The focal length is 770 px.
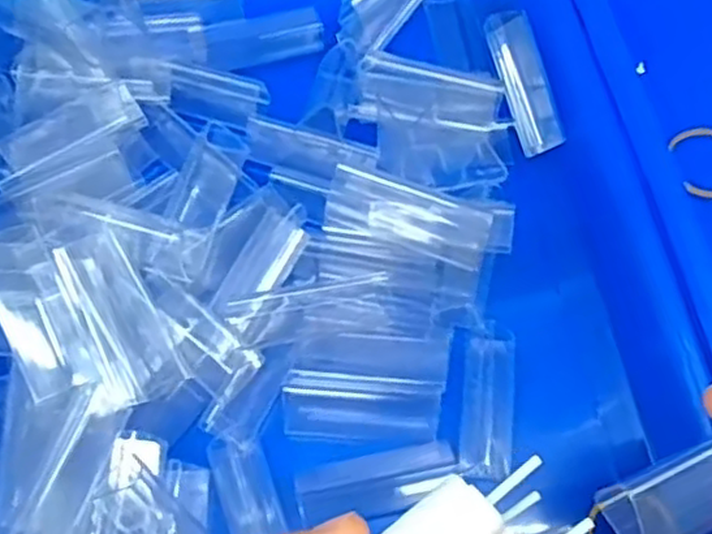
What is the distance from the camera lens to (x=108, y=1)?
0.330m

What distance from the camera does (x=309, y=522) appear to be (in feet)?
0.827

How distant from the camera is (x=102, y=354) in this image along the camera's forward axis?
25.8 cm

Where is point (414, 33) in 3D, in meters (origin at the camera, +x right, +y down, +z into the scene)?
(0.026, -0.099, 0.347)

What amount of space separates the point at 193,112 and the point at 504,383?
0.530 feet

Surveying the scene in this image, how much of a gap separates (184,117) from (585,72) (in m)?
0.158

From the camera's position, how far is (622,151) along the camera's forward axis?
0.290 meters

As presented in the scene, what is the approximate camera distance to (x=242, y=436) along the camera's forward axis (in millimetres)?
257

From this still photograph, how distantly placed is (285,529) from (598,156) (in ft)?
0.587

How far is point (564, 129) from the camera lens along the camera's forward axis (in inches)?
12.19

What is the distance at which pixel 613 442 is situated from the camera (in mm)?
260

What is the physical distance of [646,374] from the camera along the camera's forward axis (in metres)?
0.267

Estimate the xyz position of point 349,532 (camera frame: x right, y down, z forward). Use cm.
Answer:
(-0.1, 5.9, 16.6)

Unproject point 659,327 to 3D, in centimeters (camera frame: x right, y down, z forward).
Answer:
(10.5, 2.2, 26.1)

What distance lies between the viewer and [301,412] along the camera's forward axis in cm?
26.8
